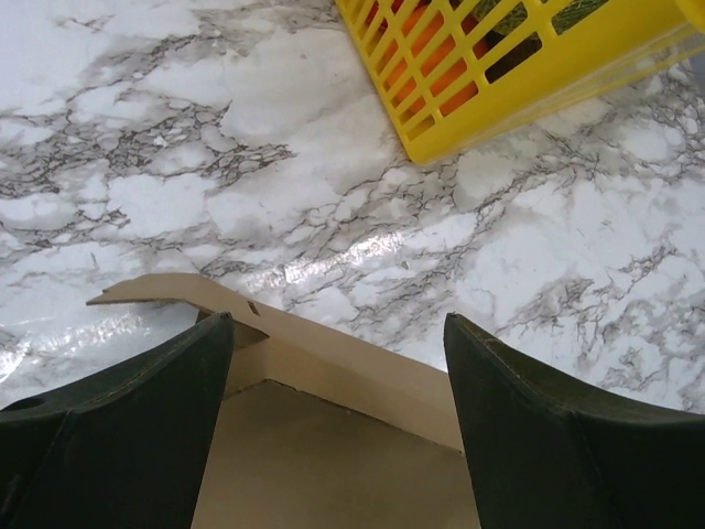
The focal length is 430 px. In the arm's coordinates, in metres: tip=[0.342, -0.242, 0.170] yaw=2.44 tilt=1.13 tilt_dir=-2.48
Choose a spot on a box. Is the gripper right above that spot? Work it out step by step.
Box: at (338, 432)
Spot straight below the gripper: (255, 341)
Error right in the image ≈ 0.059 m
Error up in the image ≈ -0.061 m
Image right, in the arm's axes = (cos(yaw), sin(yaw)) = (cos(2.44), sin(2.44)) = (-0.764, 0.645)
Image up, in the arm's axes = (-sin(yaw), cos(yaw)) = (-0.645, -0.764)
Move = error right × image right + error up × image up = 0.059 × (-0.764, 0.645) + (-0.061) × (-0.645, -0.764) = (-0.006, 0.085) m
New position = tip + move = (0.342, -0.242) + (-0.006, 0.085) = (0.336, -0.157) m
Distance to move = √((-0.006)² + 0.085²) = 0.085 m
Lined up (within 0.02 m)? 0.085 ≥ 0.02, so no
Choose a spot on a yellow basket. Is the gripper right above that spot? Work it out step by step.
Yellow basket: at (630, 39)
Spot straight below the gripper: (255, 341)
Error right in the image ≈ 0.104 m
Error up in the image ≈ 0.110 m
Image right, in the arm's axes = (cos(yaw), sin(yaw)) = (cos(2.44), sin(2.44)) = (-0.764, 0.645)
Image up, in the arm's axes = (-sin(yaw), cos(yaw)) = (-0.645, -0.764)
Move = error right × image right + error up × image up = 0.104 × (-0.764, 0.645) + 0.110 × (-0.645, -0.764) = (-0.150, -0.017) m
New position = tip + move = (0.342, -0.242) + (-0.150, -0.017) = (0.192, -0.259) m
Distance to move = √((-0.150)² + (-0.017)²) = 0.151 m
Lined up (within 0.02 m)? 0.151 ≥ 0.02, so no
